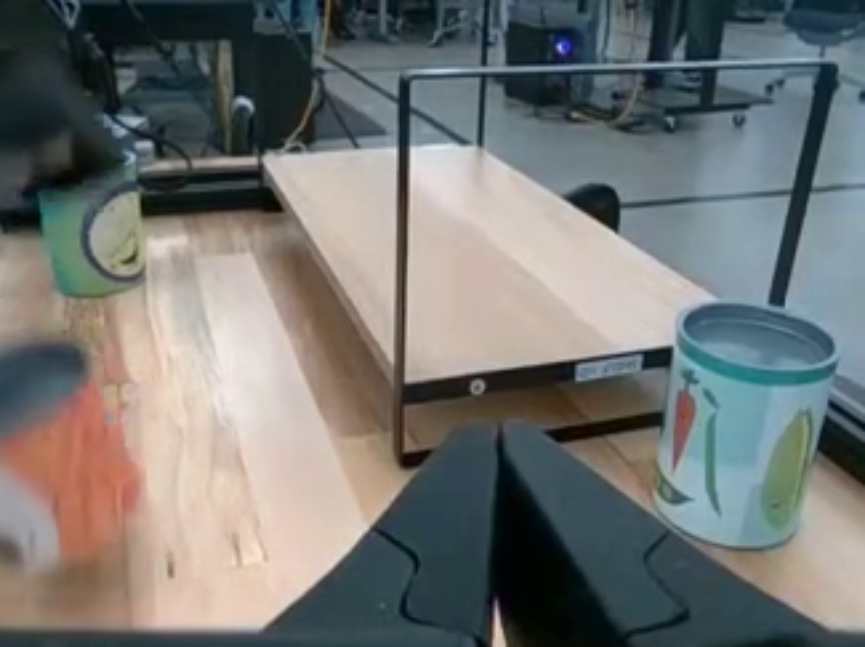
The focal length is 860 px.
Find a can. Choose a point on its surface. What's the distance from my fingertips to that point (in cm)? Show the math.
Where the fingertips would meet: at (500, 459), depth ≈ 10.9 cm
Can: at (754, 366), depth ≈ 32.5 cm
Ahead = object depth − fingertip depth = 32.5 − 10.9 = 21.6 cm
Right of the fingertips ≈ 11.8 cm
Down from the fingertips ≈ 0.2 cm
Straight-line distance = √(ahead² + right² + down²) = √(21.6² + 11.8² + 0.2²) = 24.6 cm
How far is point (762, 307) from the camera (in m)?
0.367
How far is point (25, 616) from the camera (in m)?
0.313
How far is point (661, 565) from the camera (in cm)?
6.6
